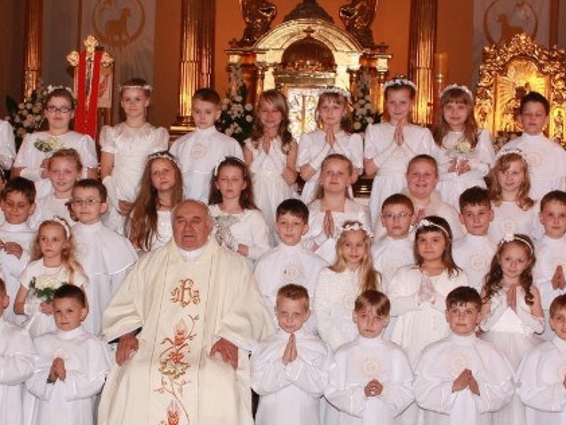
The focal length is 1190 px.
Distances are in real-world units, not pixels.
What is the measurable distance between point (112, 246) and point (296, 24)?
10.6 meters

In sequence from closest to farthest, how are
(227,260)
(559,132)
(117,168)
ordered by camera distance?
(227,260) → (117,168) → (559,132)

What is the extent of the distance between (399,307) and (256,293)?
38.0 inches

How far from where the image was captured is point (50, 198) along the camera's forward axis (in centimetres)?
804

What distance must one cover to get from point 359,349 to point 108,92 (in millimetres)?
4972

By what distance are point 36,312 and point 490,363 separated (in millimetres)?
2650

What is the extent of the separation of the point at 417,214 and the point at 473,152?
927mm

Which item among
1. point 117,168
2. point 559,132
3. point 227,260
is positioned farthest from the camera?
point 559,132

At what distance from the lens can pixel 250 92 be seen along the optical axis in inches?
694

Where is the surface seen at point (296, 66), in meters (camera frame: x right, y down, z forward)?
(0.19, -2.11, 17.30)

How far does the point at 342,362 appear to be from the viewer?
261 inches

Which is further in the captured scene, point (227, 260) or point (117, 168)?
point (117, 168)

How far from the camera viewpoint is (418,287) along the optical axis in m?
6.96

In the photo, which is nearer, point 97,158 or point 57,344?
point 57,344

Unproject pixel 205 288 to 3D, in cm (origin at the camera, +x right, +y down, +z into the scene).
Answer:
(-43, 42, 647)

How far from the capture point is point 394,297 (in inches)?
275

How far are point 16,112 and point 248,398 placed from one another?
33.6 feet

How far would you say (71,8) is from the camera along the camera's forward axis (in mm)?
19456

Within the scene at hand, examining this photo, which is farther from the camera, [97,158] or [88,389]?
[97,158]

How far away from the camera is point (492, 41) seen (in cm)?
1928

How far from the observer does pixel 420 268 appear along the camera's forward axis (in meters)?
7.00

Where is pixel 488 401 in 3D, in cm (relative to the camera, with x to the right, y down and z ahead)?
(111, 102, 647)

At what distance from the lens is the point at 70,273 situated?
689cm
